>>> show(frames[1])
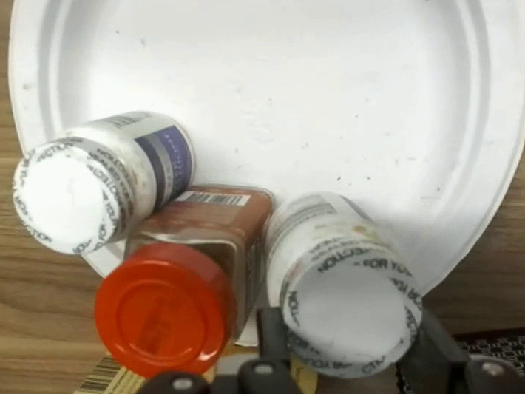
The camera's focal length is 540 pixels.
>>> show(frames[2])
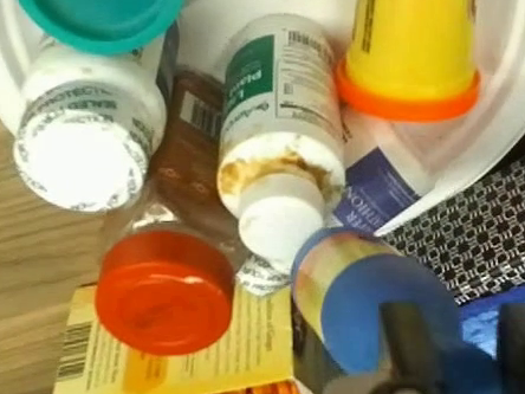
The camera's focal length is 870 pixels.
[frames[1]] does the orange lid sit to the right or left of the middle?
Left.
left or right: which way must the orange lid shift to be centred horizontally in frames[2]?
Right.
